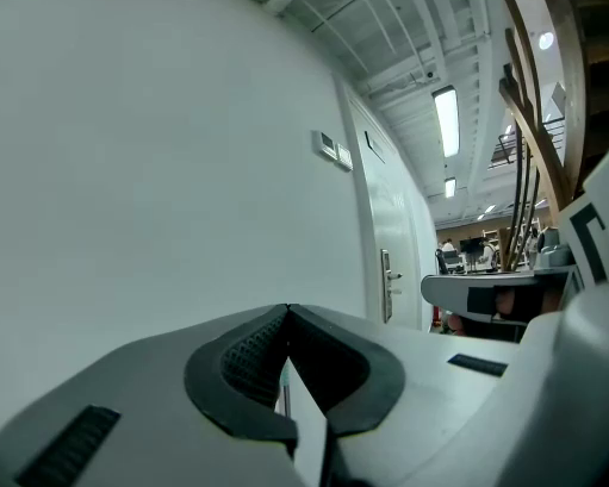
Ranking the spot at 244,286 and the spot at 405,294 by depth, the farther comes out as the spot at 405,294.
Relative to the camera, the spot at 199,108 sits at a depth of twenty-four centimetres.
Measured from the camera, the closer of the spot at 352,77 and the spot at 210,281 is the spot at 210,281.
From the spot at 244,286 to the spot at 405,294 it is one hundred twenty-one centimetres.
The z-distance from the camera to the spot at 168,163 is twenty-one centimetres.
